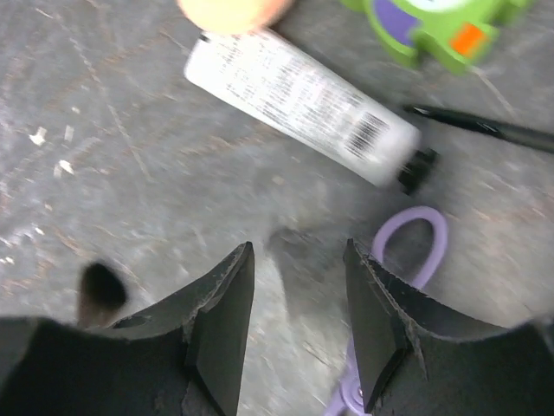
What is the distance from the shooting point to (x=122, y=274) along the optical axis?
0.198 meters

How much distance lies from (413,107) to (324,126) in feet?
0.117

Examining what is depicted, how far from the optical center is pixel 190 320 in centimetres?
7.6

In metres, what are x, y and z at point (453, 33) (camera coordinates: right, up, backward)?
(0.056, 0.056, -0.115)

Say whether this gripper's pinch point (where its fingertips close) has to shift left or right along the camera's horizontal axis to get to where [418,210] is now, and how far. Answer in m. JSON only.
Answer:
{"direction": "right", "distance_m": 0.045}

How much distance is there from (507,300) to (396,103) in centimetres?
8.4

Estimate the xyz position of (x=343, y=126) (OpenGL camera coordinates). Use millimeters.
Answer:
(23, 28, -129)

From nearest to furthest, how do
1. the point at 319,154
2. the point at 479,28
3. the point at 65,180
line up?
the point at 479,28, the point at 319,154, the point at 65,180

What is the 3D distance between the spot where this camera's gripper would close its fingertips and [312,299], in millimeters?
25

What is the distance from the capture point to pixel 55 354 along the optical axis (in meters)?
0.036

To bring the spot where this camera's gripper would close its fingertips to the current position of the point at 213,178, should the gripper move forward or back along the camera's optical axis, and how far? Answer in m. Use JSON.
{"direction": "forward", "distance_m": 0.024}

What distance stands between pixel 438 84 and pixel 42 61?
0.201m

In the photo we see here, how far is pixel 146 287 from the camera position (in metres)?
0.192

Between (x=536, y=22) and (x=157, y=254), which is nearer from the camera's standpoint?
(x=536, y=22)

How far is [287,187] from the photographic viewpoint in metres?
0.160

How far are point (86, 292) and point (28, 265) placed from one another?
2.20 inches

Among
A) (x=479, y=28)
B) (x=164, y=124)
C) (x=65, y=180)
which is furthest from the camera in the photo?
(x=65, y=180)

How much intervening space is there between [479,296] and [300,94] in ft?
0.329

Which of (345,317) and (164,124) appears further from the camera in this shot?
(164,124)

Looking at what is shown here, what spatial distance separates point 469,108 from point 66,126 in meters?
0.195

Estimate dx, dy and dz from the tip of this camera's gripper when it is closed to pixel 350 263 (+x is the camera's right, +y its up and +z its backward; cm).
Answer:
(1.7, -0.2, 1.9)

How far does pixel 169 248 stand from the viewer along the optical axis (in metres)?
0.186

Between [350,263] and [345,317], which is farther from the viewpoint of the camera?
[345,317]

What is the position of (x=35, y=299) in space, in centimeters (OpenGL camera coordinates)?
(-13.8, -5.2, -22.4)

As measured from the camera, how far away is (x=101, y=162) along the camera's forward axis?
19.8 cm

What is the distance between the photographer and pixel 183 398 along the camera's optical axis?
0.212 feet

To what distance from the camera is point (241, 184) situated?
0.168 meters
